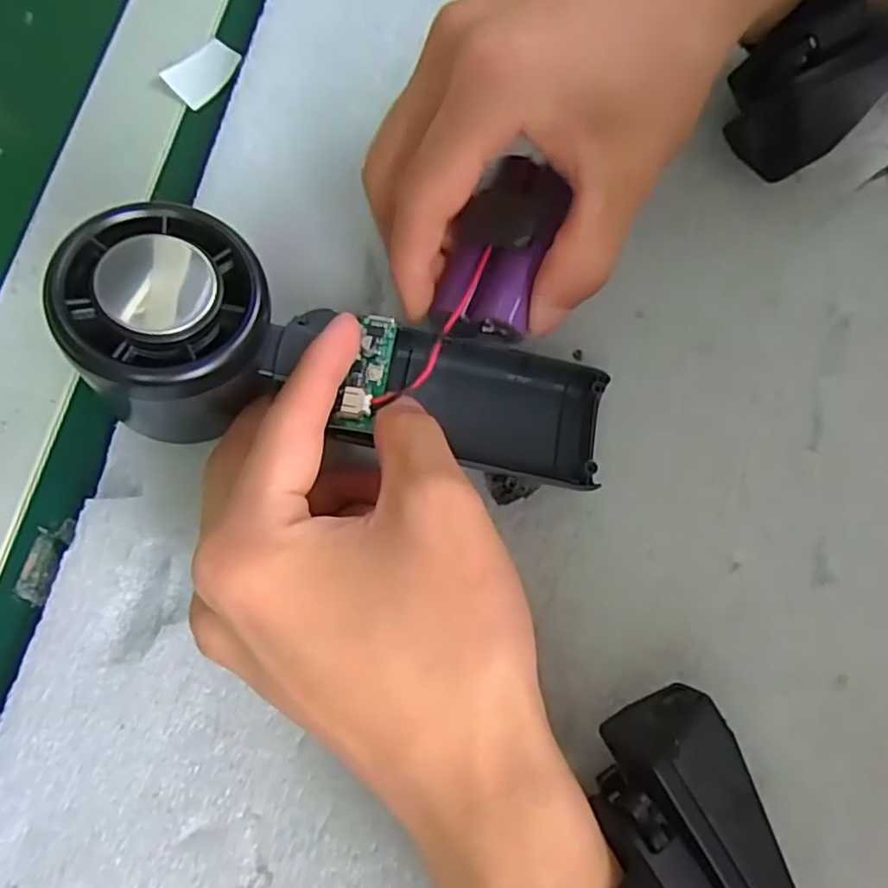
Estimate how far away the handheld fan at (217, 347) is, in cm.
20.1
